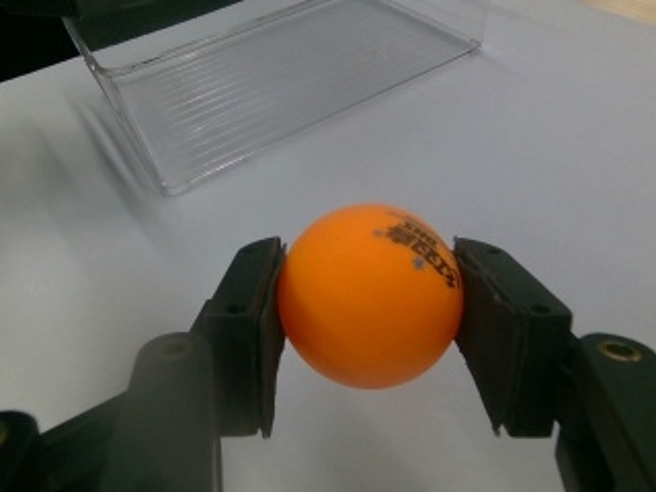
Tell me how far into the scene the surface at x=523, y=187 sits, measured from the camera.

9.2 in

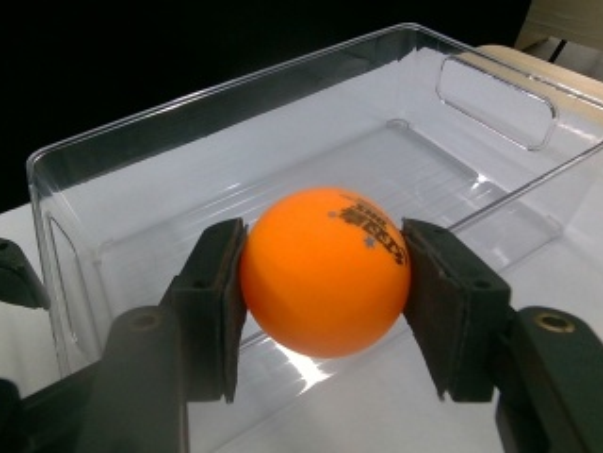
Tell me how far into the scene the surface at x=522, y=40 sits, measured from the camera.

67.1 in

